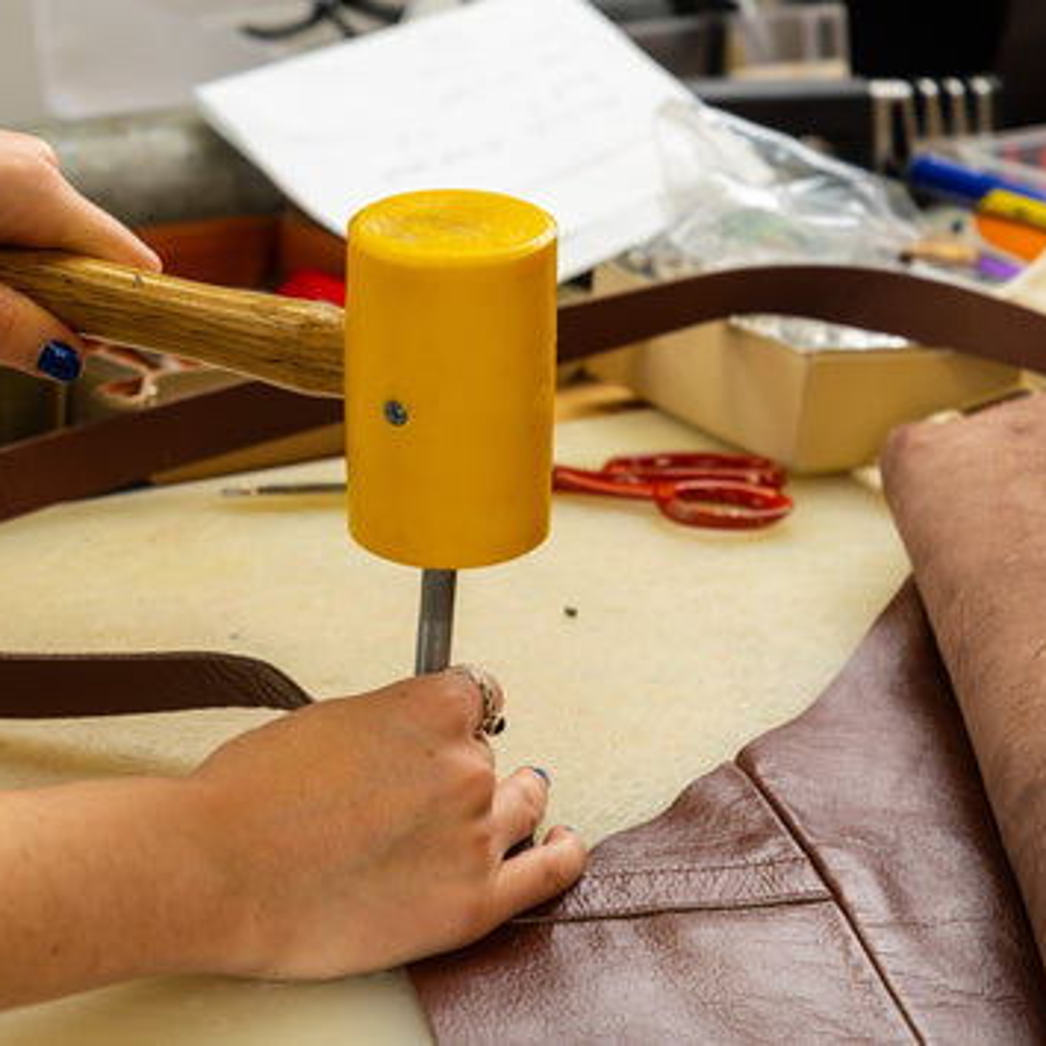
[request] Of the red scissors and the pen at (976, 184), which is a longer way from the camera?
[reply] the pen
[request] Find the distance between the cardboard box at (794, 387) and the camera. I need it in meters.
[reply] 1.41 m
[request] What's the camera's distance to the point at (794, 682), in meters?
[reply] 1.23 m
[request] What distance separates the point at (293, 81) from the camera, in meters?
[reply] 1.67 m
